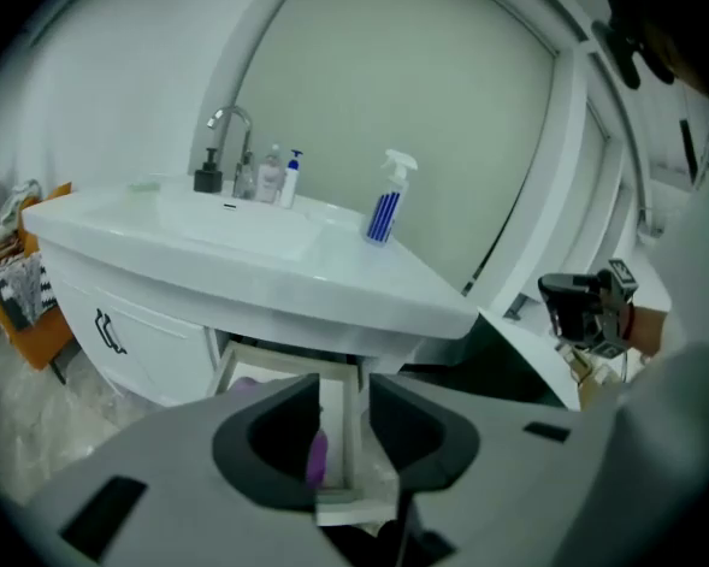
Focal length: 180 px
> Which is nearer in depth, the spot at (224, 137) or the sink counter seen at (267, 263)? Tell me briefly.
Going with the sink counter seen at (267, 263).
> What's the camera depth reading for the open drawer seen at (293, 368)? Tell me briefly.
Its depth is about 336 mm.
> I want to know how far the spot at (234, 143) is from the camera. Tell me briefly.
It's 576 mm away.
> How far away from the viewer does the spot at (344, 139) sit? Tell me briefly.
652 mm.
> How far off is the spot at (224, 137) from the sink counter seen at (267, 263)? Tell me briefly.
Estimated: 857 mm.
